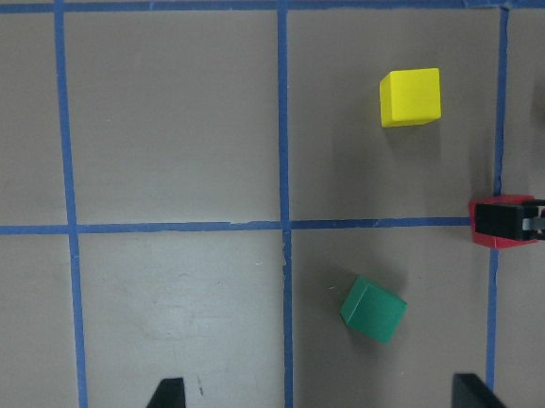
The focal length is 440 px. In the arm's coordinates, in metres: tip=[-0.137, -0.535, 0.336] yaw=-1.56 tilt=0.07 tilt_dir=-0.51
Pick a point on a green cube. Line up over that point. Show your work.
Green cube: pixel (371, 311)
Spot straight below the gripper: (284, 262)
Offset right in the image ≈ 0.088 m
Offset up in the image ≈ -0.048 m
Image right, in the arm's axes = (cos(yaw), sin(yaw)) = (cos(-1.56), sin(-1.56)) = (0.011, -1.000)
Image up, in the arm's axes = (-sin(yaw), cos(yaw)) = (1.000, 0.011)
Move = offset right · image right + offset up · image up = 0.088 · (0.011, -1.000) + (-0.048) · (1.000, 0.011) = (-0.047, -0.089) m
Target = tip + move = (-0.137, -0.535) + (-0.047, -0.089) = (-0.184, -0.624) m
Distance to move = √((-0.047)² + (-0.089)²) = 0.101 m
Lined up already (within 0.02 m)? 0.101 ≥ 0.02, so no
